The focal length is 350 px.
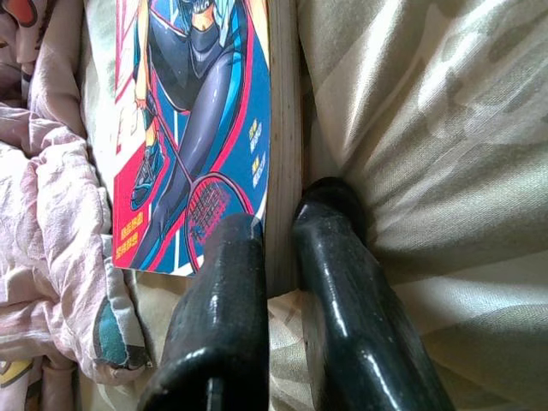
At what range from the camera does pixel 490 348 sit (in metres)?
0.07

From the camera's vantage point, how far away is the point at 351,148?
0.296 feet

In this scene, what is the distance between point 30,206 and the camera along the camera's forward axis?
247 mm

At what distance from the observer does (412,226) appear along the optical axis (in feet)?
0.26

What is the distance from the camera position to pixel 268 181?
0.09m

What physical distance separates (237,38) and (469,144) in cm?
7.3

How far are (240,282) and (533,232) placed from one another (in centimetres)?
5.4

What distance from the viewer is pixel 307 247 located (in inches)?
3.07

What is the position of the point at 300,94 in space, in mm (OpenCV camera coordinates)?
(8, -32, 102)

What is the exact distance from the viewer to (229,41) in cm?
10.9

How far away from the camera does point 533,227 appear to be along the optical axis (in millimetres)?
62

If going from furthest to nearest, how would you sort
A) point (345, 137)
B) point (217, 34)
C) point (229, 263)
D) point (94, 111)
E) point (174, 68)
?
point (94, 111), point (174, 68), point (217, 34), point (345, 137), point (229, 263)

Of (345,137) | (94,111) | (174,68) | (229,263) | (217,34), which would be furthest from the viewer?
(94,111)

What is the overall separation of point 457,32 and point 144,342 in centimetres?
19.8

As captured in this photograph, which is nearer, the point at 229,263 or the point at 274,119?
the point at 229,263

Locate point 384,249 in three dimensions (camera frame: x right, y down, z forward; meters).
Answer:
(0.027, 0.011, 0.085)

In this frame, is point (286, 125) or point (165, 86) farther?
point (165, 86)

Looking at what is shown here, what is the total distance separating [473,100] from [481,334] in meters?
0.05

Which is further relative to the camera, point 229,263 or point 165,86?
point 165,86

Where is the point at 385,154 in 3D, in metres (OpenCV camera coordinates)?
(0.027, -0.012, 0.083)

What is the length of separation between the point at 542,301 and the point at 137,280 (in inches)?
7.37

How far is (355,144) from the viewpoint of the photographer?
8.9 cm

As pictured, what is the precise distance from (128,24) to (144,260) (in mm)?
129
